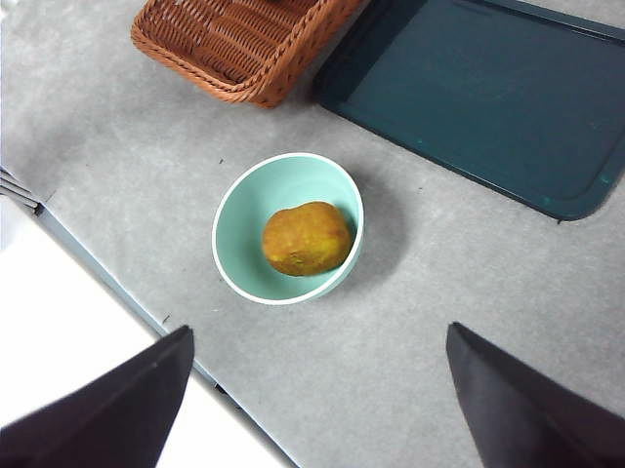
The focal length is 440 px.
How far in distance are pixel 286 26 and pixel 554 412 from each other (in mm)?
455

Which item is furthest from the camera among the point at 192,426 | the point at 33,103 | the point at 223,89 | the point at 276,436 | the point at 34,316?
the point at 33,103

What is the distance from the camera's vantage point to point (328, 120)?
410mm

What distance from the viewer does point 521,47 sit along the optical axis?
371mm

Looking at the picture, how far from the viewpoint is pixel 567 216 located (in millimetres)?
315

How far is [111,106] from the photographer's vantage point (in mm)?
506

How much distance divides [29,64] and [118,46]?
144mm

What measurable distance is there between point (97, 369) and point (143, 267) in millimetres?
97

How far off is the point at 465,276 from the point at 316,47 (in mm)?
254

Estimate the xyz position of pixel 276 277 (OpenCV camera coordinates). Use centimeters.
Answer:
(-3.5, 3.6, 35.4)

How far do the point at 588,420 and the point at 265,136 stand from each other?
388 mm

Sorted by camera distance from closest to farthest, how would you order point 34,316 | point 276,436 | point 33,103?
1. point 276,436
2. point 34,316
3. point 33,103

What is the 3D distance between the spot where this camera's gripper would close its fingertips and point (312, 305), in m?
0.235

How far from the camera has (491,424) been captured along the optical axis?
0.097 m

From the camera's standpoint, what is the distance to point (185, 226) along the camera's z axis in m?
0.420

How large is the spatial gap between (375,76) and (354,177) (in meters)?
0.102

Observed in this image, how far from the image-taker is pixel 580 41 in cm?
35.7

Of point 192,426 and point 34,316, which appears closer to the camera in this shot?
point 192,426

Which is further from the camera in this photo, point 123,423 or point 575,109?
point 575,109

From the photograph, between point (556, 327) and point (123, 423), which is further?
point (556, 327)

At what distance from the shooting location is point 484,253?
1.076 feet

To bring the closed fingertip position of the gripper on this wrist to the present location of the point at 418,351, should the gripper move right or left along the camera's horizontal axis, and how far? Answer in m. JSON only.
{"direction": "right", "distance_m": 0.070}

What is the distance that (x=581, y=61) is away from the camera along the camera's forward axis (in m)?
0.351

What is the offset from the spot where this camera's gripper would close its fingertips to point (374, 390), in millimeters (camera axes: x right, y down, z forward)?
(38, 85, 197)

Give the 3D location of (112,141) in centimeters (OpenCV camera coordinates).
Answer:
(-22.8, -10.0, 48.7)

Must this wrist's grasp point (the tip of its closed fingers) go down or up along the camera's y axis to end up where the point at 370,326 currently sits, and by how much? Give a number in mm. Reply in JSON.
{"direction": "down", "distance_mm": 42}

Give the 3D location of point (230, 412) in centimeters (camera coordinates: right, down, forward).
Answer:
(-7.0, 14.1, 34.6)
